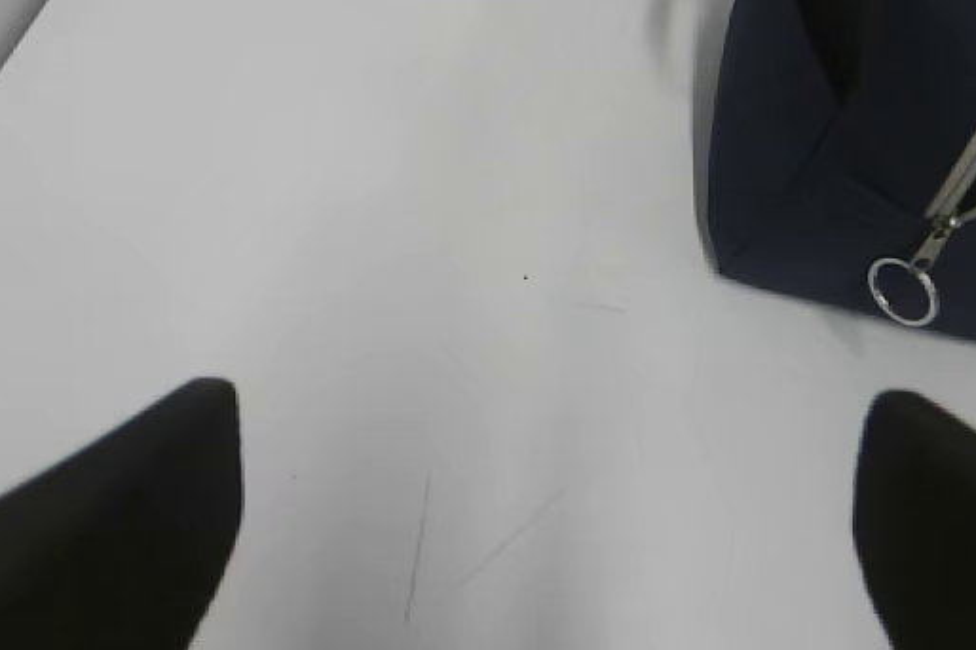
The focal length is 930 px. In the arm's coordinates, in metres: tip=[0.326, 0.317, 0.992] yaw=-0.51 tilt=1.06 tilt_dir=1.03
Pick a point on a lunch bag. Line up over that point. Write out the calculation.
Lunch bag: at (882, 84)
Where the gripper would land: below the picture
Error right in the picture ≈ 0.121 m
Error up in the picture ≈ 0.195 m
Picture right, in the arm's axes = (cos(yaw), sin(yaw)) = (cos(-0.51), sin(-0.51)) = (0.873, -0.488)
Picture up, in the arm's axes = (-sin(yaw), cos(yaw)) = (0.488, 0.873)
Move = error right × picture right + error up × picture up = 0.121 × (0.873, -0.488) + 0.195 × (0.488, 0.873) = (0.201, 0.111) m
Goal = tip + move = (0.326, 0.317) + (0.201, 0.111) = (0.527, 0.428) m
Distance to move = √(0.201² + 0.111²) = 0.230 m
Lined up to begin with (within 0.02 m)? 0.230 ≥ 0.02, so no
